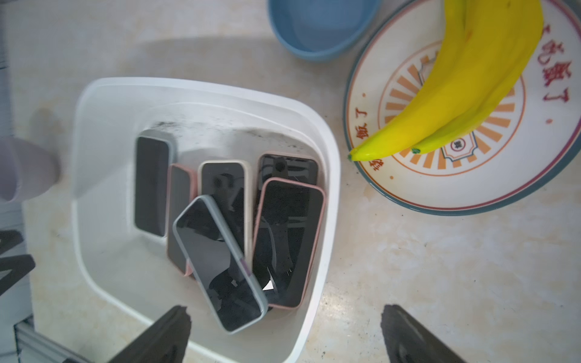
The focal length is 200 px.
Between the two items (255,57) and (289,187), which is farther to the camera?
(255,57)

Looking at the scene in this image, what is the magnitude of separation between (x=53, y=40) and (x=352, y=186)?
60.1cm

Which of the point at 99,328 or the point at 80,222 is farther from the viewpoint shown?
the point at 99,328

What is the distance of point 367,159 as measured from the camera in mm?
184

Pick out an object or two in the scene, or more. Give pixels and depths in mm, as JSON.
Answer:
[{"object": "round white printed plate", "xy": [519, 163], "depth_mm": 189}]

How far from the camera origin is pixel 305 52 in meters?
0.211

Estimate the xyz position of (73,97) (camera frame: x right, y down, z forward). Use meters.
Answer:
(-0.407, -0.165, 0.388)

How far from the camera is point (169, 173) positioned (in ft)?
1.020

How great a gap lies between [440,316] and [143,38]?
1.785 feet

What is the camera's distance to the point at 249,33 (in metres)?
0.266

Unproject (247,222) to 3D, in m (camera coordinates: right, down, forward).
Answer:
(-0.047, 0.036, 0.240)

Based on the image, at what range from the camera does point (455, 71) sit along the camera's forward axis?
16.0cm

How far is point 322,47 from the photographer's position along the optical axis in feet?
0.760

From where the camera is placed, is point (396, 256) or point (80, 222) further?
point (80, 222)

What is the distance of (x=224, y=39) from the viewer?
10.94 inches

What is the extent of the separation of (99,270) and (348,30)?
0.435 meters

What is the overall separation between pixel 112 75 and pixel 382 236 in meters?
0.489

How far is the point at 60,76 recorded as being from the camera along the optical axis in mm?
392
